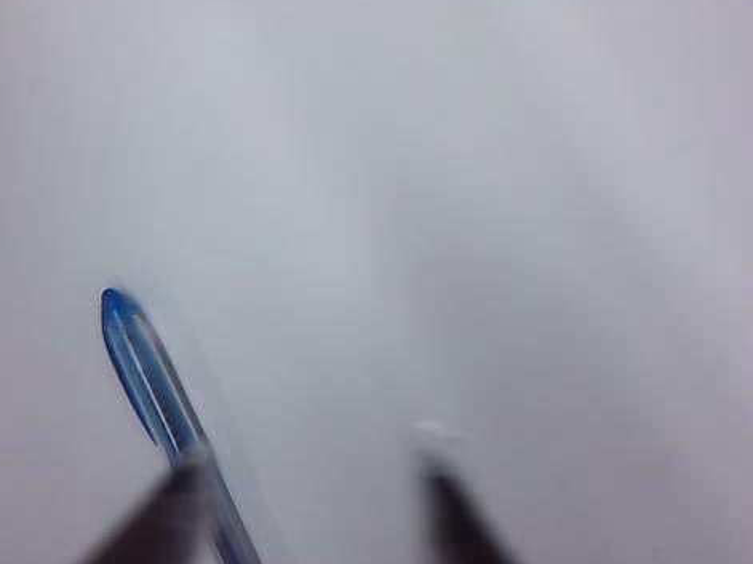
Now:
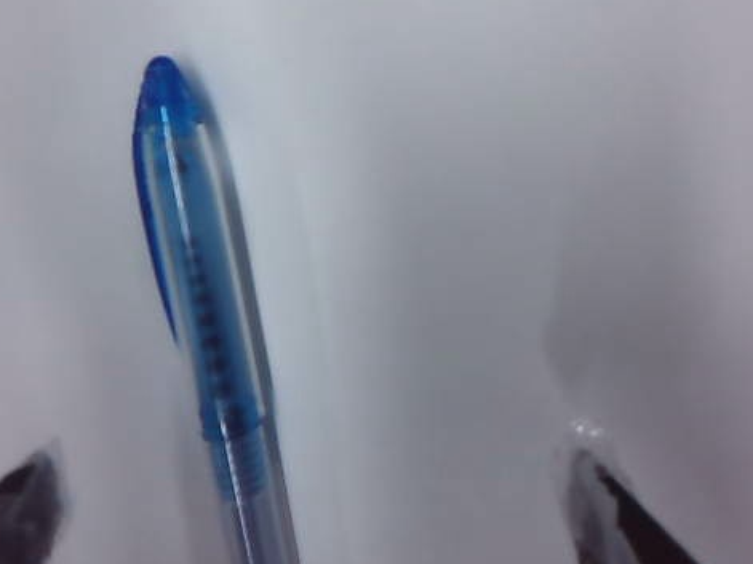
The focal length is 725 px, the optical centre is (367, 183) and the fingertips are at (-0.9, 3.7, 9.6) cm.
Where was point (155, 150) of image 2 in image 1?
[115, 335]
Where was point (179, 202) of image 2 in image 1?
[133, 355]
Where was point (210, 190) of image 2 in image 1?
[148, 346]
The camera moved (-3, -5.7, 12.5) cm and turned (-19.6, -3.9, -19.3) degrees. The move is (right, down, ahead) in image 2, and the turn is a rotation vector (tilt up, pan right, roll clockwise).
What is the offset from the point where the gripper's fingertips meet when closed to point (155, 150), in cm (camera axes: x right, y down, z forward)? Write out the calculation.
Match in image 1: (115, 335)
Lens distortion: small
With the camera's turn undone = (115, 335) rotated by (19.6, 3.9, 19.3) degrees = (173, 6)
Parallax in y = 6 - 150 = -144 px
Pixels from centre = 6 - 183 = -177 px
Depth = (focal length * move down - pixels from centre * move ahead) / parallax = (725 * (-5.7) - (-177) * 12.5) / (-144) = (-4132.5 - (-2212.5)) / (-144) = -1920 / (-144) = 13.3 cm
Right of the camera = (x - centre x) * depth / focal length = (155 - 367) * 13.3 / 725 = -3.9 cm
Down from the camera = (y - centre y) * depth / focal length = (150 - 183) * 13.3 / 725 = -0.6 cm
Offset = (right, down, depth) - fingertips = (-3.9, -0.6, 13.3) - (-0.9, 3.7, 9.6) = (-3.0, -4.3, 3.7) cm
Would the fingertips close on that exact spot? no
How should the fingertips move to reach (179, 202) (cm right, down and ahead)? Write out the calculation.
Match in image 1: (133, 355)
Lens distortion: small
With the camera's turn undone = (133, 355) rotated by (19.6, 3.9, 19.3) degrees = (186, 31)
Parallax in y = 31 - 202 = -171 px
Pixels from centre = 31 - 183 = -152 px
Depth = (focal length * move down - pixels from centre * move ahead) / parallax = (725 * (-5.7) - (-152) * 12.5) / (-171) = (-4132.5 - (-1900)) / (-171) = -2232.5 / (-171) = 13.1 cm
Right of the camera = (x - centre x) * depth / focal length = (179 - 367) * 13.1 / 725 = -3.4 cm
Down from the camera = (y - centre y) * depth / focal length = (202 - 183) * 13.1 / 725 = 0.3 cm
Offset = (right, down, depth) - fingertips = (-3.4, 0.3, 13.1) - (-0.9, 3.7, 9.6) = (-2.5, -3.4, 3.5) cm
Would the fingertips close on that exact spot? no
